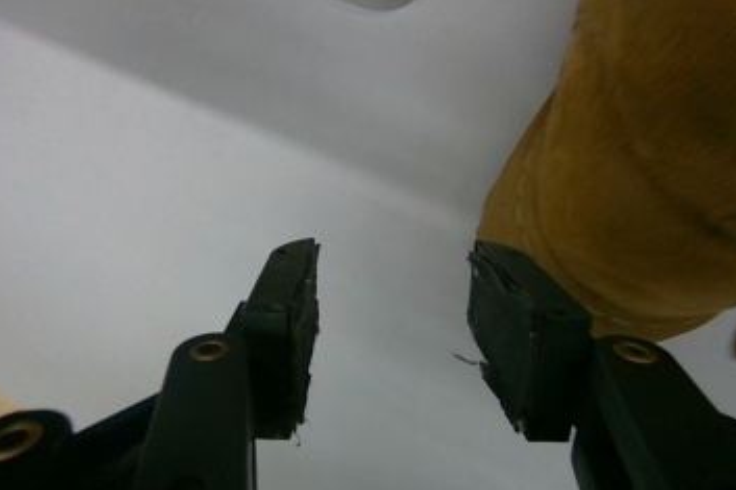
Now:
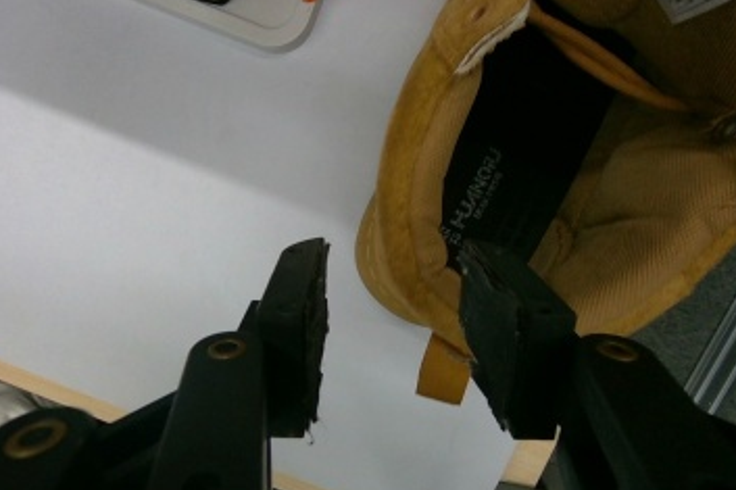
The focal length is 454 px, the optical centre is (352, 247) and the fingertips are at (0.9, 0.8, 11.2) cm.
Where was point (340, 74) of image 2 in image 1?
[459, 32]
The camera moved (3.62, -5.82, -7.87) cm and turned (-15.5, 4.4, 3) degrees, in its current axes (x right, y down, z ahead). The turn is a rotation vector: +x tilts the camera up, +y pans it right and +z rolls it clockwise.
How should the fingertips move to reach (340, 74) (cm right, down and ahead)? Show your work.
In image 1: (459, 32)
Lens distortion: small
Corrected for the turn = (459, 32) rotated by (15.5, -4.4, -3) degrees = (423, -146)
Disparity in y = -146 - 74 = -220 px
Pixels from centre = -146 - 247 = -393 px
Depth = (focal length * move down - pixels from centre * move ahead) / disparity = (454 * (-5.82) - (-393) * (-7.87)) / (-220) = (-2642.28 - 3092.91) / (-220) = -5735.19 / (-220) = 26.1 cm
Right of the camera = (x - centre x) * depth / focal length = (340 - 352) * 26.1 / 454 = -0.7 cm
Down from the camera = (y - centre y) * depth / focal length = (74 - 247) * 26.1 / 454 = -9.9 cm
Offset = (right, down, depth) - fingertips = (-0.7, -9.9, 26.1) - (0.9, 0.8, 11.2) = (-1.6, -10.7, 14.9) cm
If I closed now, would that point be between the fingertips? no
